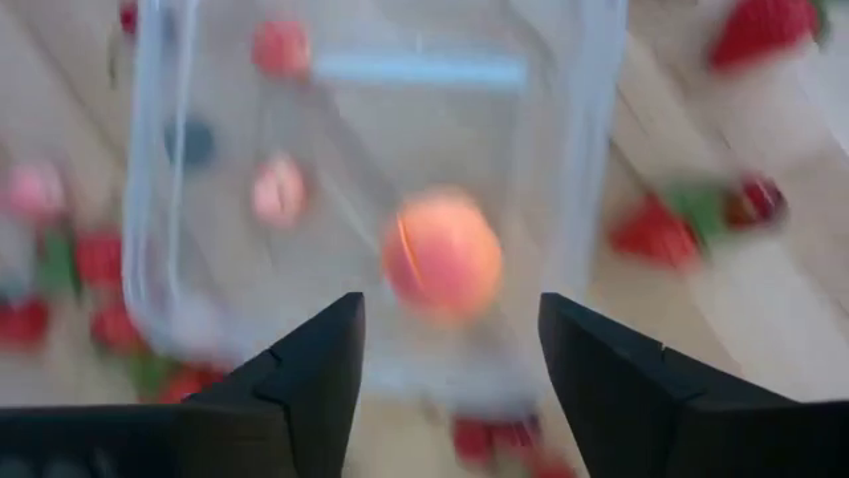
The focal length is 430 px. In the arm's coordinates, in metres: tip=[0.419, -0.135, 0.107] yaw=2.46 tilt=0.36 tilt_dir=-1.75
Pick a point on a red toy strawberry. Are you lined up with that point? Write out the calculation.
Red toy strawberry: at (24, 318)
Where the gripper would land: (478, 279)
Error right in the image: about -0.251 m
Error up in the image: about -0.031 m
Image right, in the arm's axes = (cos(yaw), sin(yaw)) = (cos(2.46), sin(2.46)) = (-0.777, 0.630)
Image up, in the arm's axes = (-sin(yaw), cos(yaw)) = (-0.630, -0.777)
Move = error right * image right + error up * image up = -0.251 * (-0.777, 0.630) + (-0.031) * (-0.630, -0.777) = (0.215, -0.134) m
Goal = tip + move = (0.419, -0.135) + (0.215, -0.134) = (0.634, -0.269) m
Length of the move = sqrt(0.215^2 + (-0.134)^2) = 0.253 m
Lined up (within 0.02 m)? 0.253 >= 0.02, so no
